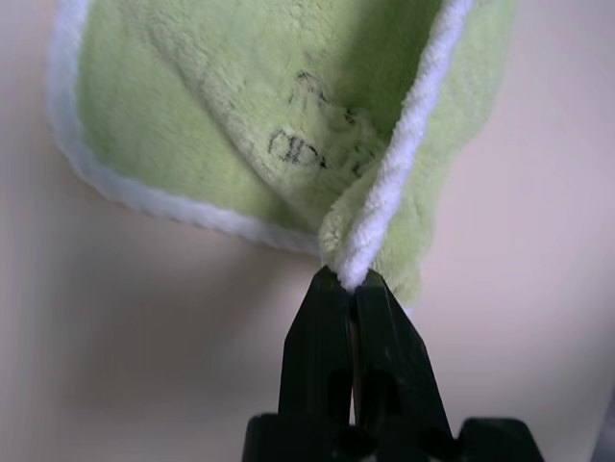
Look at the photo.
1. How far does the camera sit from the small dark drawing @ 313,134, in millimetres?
153 mm
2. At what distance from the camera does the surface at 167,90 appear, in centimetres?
14.3 cm
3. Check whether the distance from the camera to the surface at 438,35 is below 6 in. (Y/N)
Y
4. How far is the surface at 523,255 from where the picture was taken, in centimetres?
19.6 cm
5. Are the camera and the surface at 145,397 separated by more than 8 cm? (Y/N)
Y
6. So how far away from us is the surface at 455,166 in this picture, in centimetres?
18.1 cm
